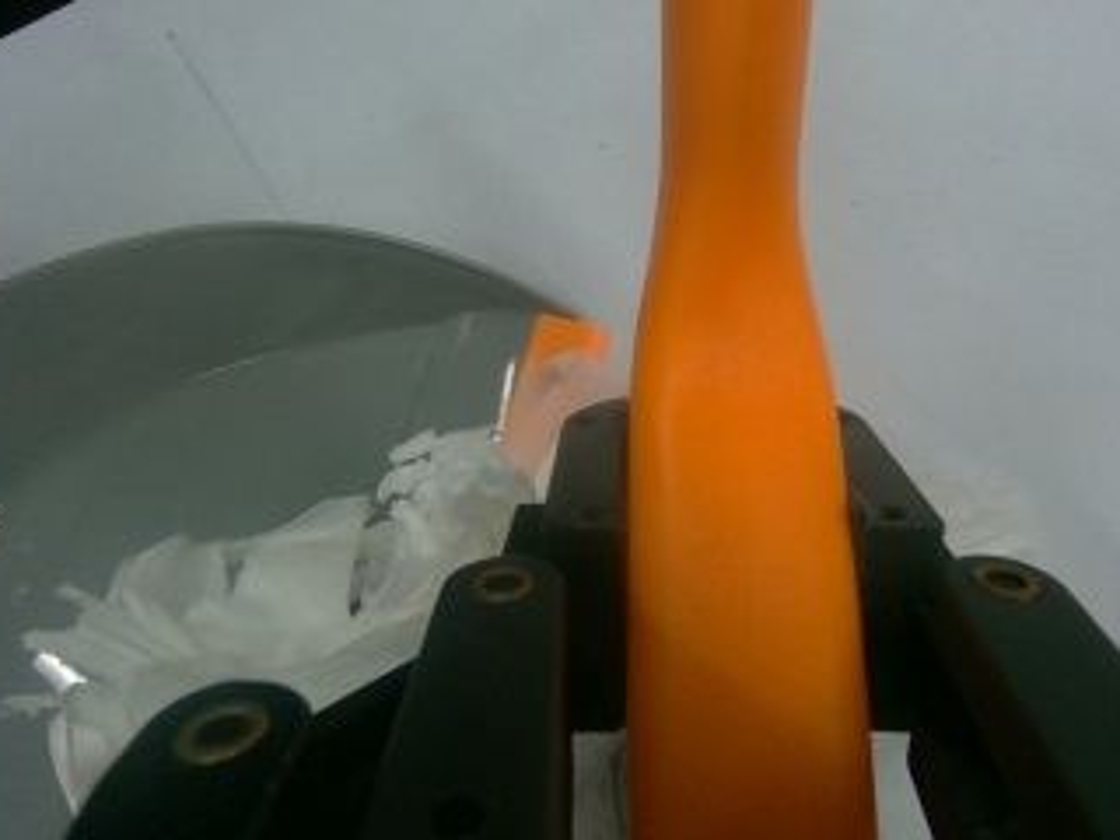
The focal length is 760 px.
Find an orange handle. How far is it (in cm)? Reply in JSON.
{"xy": [750, 754], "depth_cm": 6.8}
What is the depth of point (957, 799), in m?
0.067
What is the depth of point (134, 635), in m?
0.165
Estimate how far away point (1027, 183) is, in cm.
18.0
